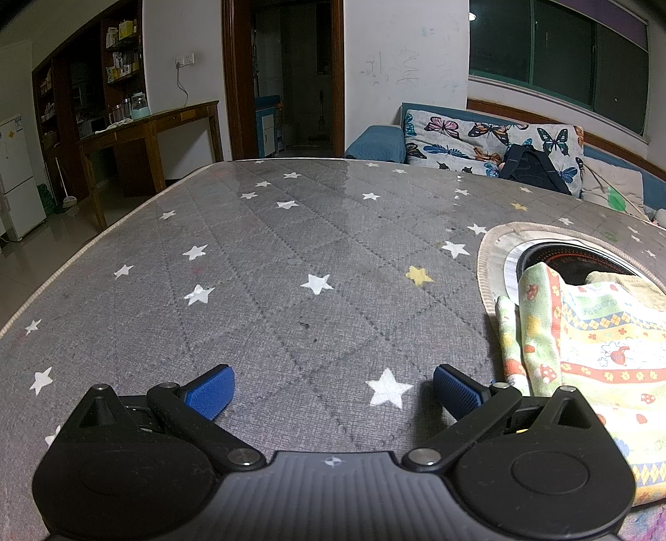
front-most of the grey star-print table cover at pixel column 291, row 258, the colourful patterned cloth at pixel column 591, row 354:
colourful patterned cloth
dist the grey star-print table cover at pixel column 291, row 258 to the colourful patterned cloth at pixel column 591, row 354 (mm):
243
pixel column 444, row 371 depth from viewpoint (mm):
135
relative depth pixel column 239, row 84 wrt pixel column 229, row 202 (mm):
1442
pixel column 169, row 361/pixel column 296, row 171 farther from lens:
pixel column 296, row 171
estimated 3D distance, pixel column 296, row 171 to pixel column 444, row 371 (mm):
408
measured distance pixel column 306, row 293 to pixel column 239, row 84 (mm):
2298
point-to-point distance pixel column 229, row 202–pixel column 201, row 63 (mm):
2244
